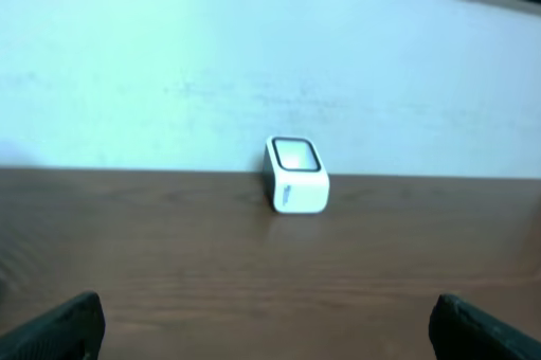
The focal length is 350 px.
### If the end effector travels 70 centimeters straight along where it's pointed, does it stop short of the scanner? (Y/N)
N

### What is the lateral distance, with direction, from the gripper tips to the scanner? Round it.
5 centimeters right

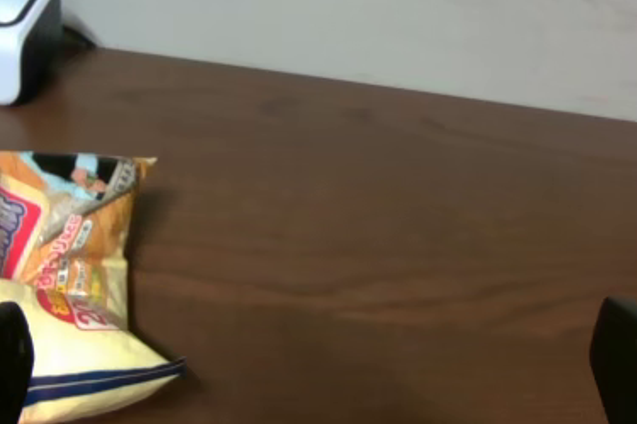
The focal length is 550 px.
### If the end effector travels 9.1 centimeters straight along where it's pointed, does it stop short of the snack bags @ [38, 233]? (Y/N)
Y

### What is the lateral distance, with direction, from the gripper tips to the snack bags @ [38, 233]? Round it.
14 centimeters left

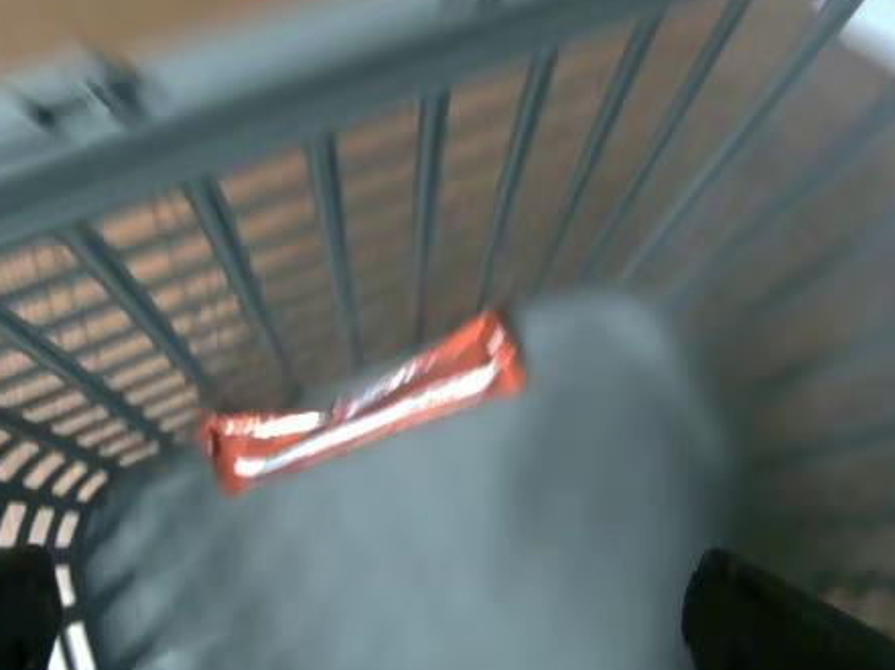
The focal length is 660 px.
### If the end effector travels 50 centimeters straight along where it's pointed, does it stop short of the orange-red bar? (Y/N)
N

